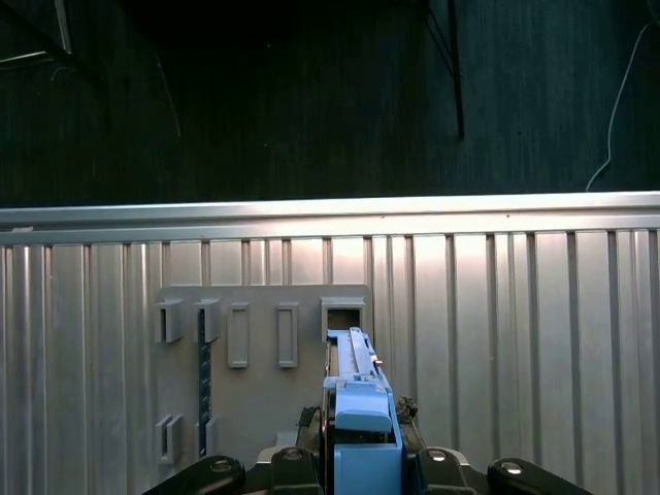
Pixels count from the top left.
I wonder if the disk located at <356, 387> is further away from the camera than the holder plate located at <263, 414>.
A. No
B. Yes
A
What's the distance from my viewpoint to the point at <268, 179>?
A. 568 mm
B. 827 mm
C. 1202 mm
C
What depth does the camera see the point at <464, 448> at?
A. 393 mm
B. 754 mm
A
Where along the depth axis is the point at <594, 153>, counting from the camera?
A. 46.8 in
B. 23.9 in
A
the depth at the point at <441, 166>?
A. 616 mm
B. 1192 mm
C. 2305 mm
B
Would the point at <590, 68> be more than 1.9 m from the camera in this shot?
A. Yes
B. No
B
